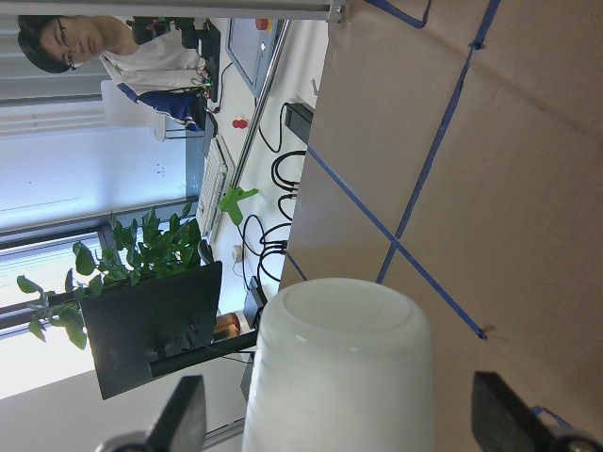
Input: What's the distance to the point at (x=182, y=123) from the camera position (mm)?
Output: 1690 millimetres.
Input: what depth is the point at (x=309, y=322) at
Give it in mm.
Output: 141 millimetres.
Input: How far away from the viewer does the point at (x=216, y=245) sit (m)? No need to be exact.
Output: 1.56 metres.
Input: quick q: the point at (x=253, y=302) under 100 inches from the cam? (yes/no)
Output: Yes.
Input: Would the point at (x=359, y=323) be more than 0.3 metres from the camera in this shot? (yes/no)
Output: No.
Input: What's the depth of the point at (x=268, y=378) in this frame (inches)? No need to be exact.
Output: 6 inches.
